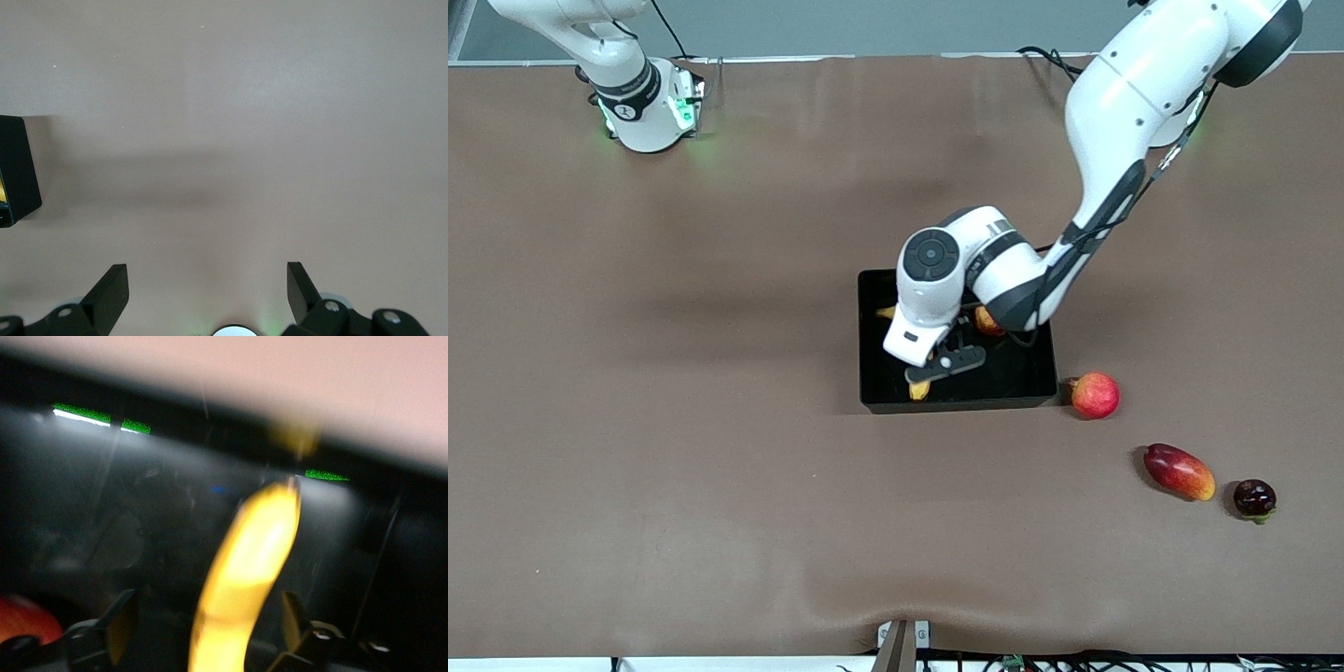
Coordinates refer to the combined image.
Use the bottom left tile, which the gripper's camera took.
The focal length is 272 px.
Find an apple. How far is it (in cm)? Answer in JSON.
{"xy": [24, 619], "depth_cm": 16.0}
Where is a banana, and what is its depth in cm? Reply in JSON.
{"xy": [252, 560], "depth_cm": 14.1}
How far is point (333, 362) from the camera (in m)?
0.172
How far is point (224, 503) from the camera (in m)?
0.183
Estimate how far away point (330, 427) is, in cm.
17.6
